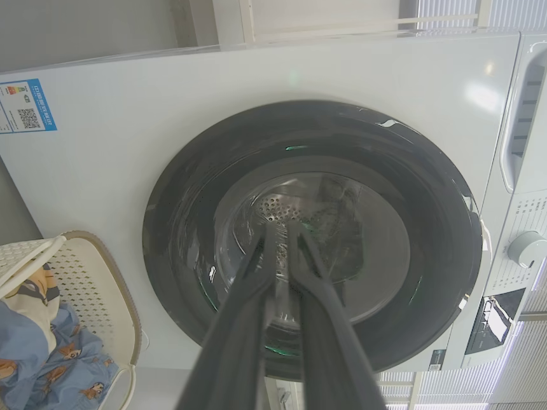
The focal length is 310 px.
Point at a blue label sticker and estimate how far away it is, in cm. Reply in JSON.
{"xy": [11, 100], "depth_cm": 39.5}
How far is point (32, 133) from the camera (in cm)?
41.5
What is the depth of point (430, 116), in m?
0.378
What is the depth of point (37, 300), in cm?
41.1
